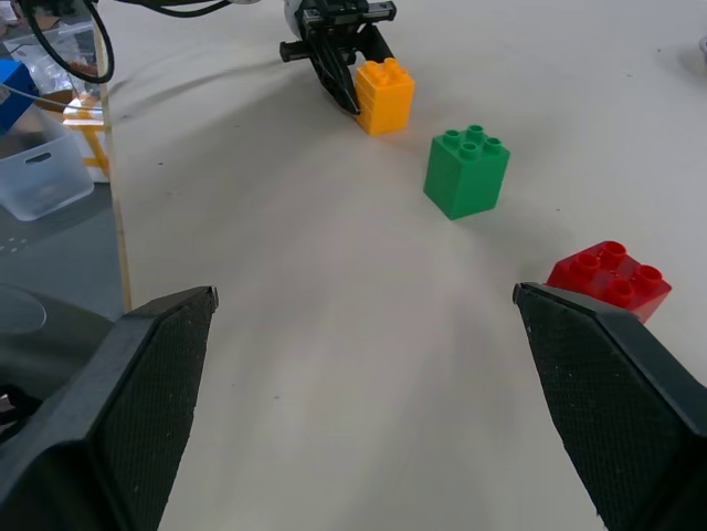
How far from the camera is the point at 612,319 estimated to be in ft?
0.241

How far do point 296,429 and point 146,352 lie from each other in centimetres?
10.1

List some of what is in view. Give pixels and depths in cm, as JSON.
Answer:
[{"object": "green cube", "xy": [466, 170], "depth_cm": 22.6}]

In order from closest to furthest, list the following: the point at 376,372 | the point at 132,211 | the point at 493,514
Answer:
the point at 493,514 → the point at 376,372 → the point at 132,211

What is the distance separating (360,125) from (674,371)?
11.07 inches

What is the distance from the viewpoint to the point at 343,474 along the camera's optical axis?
0.144 meters

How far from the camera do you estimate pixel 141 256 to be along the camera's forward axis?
220mm

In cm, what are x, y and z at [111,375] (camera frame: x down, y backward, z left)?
(1.6, -6.1, 3.3)

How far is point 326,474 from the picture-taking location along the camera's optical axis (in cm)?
14.4

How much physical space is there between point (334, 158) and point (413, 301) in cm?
12.7

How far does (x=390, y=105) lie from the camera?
0.979ft

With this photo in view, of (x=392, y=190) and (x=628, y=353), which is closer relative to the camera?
(x=628, y=353)

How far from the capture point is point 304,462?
0.481 ft

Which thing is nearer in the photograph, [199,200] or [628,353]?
[628,353]

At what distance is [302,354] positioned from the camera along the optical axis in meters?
0.179

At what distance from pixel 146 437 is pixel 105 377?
12 millimetres

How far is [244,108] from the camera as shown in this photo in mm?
336

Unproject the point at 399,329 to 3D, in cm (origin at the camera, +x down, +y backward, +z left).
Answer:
(2.8, -18.7, -2.3)
